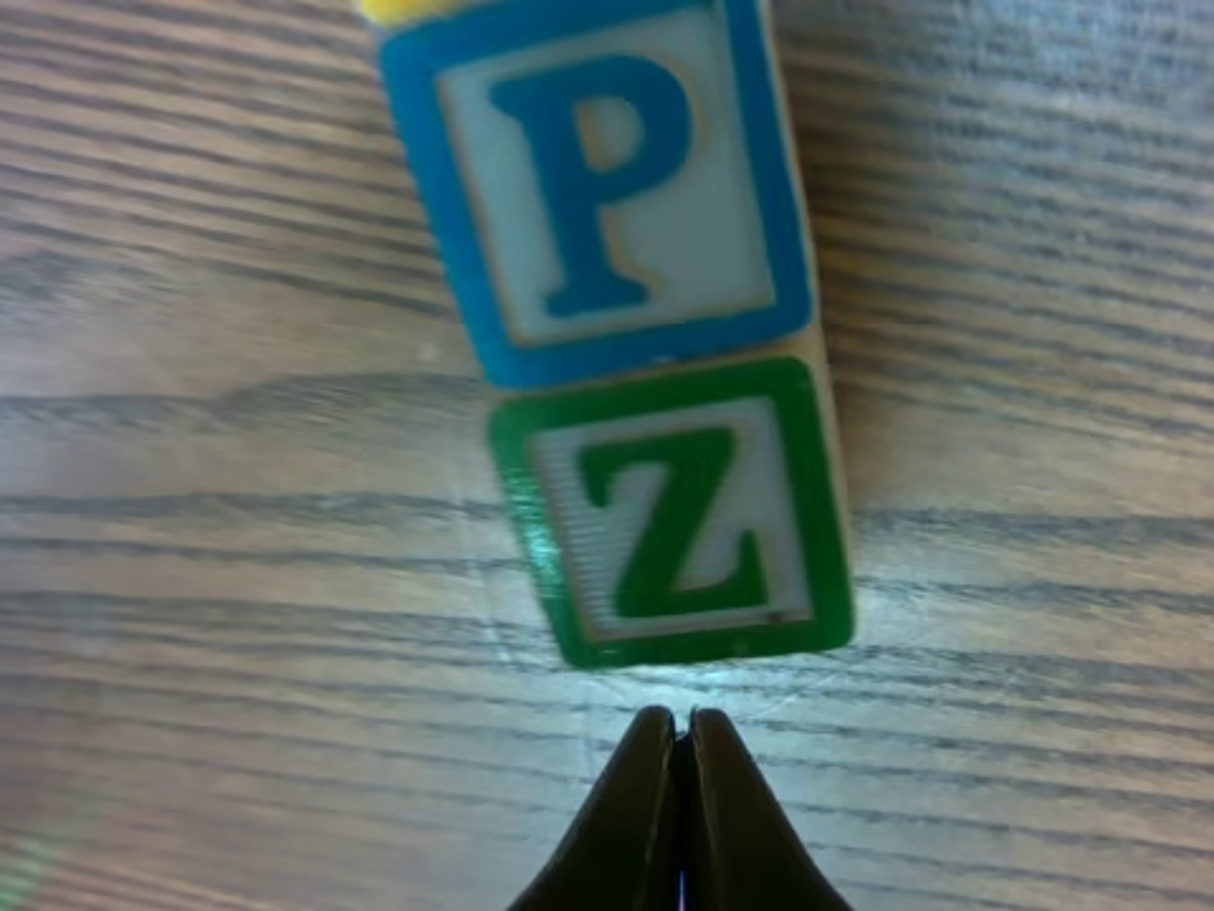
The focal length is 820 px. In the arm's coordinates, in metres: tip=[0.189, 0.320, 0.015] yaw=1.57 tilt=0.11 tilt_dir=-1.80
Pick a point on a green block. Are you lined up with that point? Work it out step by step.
Green block: at (666, 469)
Going straight down, the gripper lands at: (696, 633)
Gap right in the image ≈ 0.000 m
Gap up in the image ≈ 0.039 m
Image right, in the arm's axes = (cos(yaw), sin(yaw)) = (cos(1.57), sin(1.57)) = (0.001, 1.000)
Image up, in the arm's axes = (-sin(yaw), cos(yaw)) = (-1.000, 0.001)
Move = gap right × image right + gap up × image up = 0.000 × (0.001, 1.000) + 0.039 × (-1.000, 0.001) = (-0.039, 0.000) m
Target = tip + move = (0.189, 0.320) + (-0.039, 0.000) = (0.150, 0.320) m
Distance to move = √((-0.039)² + 0.000²) = 0.039 m
Lined up (within 0.02 m)? 0.039 ≥ 0.02, so no
